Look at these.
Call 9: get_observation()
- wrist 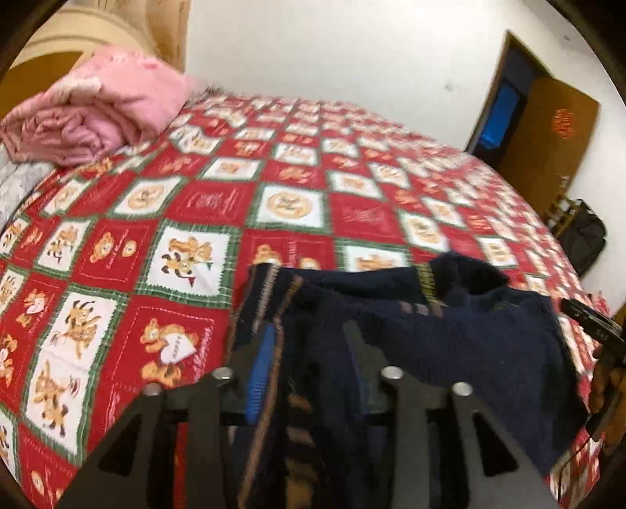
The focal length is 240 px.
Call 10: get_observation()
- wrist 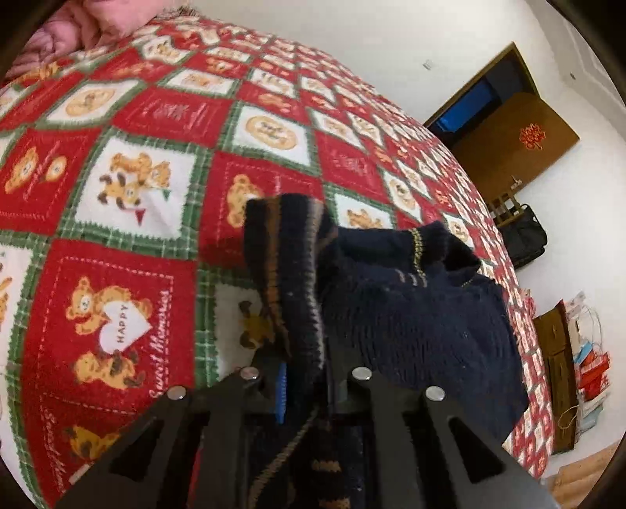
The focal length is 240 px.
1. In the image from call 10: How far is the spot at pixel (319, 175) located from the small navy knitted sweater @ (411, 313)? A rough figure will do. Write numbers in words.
Fourteen centimetres
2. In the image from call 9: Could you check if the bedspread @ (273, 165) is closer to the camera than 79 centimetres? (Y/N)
Y
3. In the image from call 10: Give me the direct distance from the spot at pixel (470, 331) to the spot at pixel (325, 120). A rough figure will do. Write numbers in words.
Thirty-three centimetres
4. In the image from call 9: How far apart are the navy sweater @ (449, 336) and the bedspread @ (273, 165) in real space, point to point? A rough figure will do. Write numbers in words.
Thirty-four centimetres
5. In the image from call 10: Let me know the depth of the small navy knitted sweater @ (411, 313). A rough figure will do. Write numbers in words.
Sixteen centimetres
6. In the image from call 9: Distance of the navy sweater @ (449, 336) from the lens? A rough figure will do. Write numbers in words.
Eighteen centimetres
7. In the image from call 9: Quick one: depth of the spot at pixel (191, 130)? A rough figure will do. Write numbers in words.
Forty-two centimetres
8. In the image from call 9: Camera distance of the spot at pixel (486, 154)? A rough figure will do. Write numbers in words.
Three hundred five centimetres
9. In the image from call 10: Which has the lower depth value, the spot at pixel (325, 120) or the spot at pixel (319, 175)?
The spot at pixel (319, 175)
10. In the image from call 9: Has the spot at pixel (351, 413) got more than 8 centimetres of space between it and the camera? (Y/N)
Y
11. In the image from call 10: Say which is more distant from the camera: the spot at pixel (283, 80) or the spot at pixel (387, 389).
The spot at pixel (283, 80)
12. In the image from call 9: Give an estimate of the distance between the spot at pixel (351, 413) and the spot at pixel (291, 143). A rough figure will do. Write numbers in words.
Forty-eight centimetres
